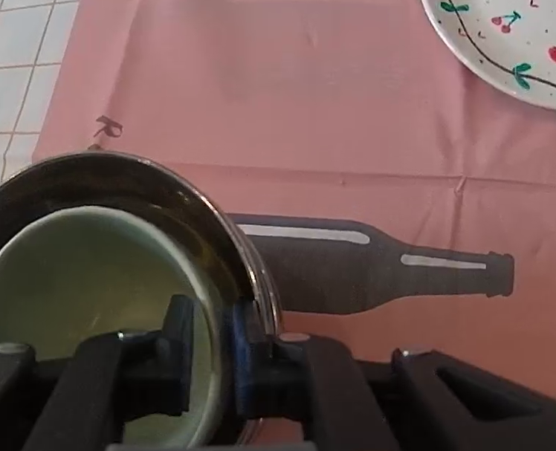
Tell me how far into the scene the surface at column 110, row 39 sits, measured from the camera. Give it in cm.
30.7 cm
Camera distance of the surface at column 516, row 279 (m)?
0.237 m
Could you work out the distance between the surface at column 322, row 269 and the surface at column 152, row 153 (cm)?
10.6 cm
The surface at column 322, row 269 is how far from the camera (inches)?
10.0 in
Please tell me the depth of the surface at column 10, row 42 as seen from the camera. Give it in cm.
32.4 cm
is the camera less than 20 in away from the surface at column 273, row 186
yep
